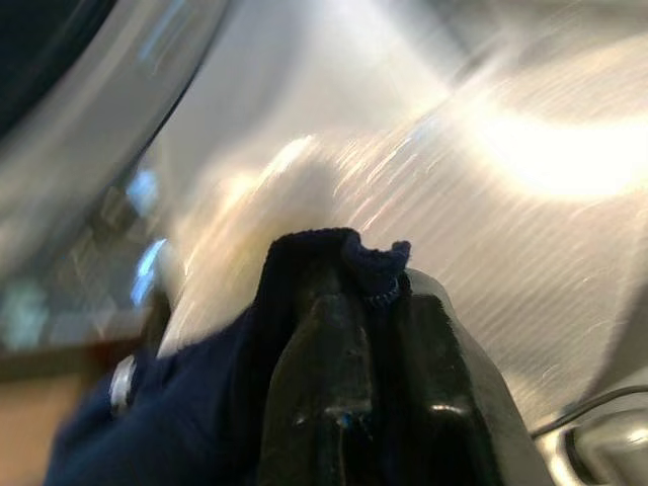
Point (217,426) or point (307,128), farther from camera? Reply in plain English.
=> The farther one is point (307,128).
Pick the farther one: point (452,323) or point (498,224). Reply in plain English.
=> Point (498,224), it's more distant.
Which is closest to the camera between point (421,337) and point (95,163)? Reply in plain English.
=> Point (421,337) is nearer.
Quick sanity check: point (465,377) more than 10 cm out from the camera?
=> no
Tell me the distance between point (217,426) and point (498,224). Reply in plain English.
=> It's about 17.7 cm.
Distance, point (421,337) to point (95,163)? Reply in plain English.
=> Close to 21.0 cm.
